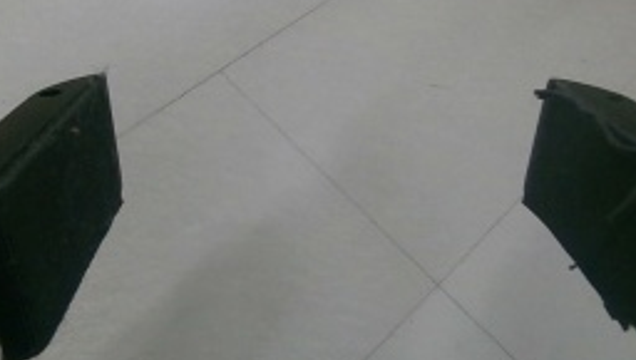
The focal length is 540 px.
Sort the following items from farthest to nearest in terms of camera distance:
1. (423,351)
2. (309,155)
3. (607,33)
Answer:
(607,33)
(309,155)
(423,351)

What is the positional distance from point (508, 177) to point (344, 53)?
6.5cm

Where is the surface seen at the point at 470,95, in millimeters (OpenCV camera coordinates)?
(49, -27, 176)

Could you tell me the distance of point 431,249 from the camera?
0.150 meters

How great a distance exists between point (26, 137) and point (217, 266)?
0.239 ft

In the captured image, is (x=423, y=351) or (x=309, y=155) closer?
(x=423, y=351)

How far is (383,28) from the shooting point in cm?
18.5

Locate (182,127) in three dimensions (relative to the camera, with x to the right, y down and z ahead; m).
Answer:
(-0.040, -0.016, 0.158)

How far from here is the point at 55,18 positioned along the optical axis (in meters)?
0.171

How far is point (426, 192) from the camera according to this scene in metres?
0.158

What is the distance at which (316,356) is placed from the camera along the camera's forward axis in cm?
13.4

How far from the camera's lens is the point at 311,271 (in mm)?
143

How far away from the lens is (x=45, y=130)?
7.8cm

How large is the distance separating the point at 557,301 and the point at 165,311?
0.337 feet

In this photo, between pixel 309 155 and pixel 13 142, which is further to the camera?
pixel 309 155

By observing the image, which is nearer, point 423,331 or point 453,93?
point 423,331

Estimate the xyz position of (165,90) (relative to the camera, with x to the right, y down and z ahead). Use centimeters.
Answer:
(-4.7, -2.8, 16.3)

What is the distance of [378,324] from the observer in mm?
139

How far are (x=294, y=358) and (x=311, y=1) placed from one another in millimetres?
119

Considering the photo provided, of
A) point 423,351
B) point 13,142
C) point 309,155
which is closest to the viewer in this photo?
point 13,142

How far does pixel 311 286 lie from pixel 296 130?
48 millimetres

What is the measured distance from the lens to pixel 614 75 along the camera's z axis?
0.611ft

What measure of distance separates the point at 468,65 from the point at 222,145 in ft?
0.283
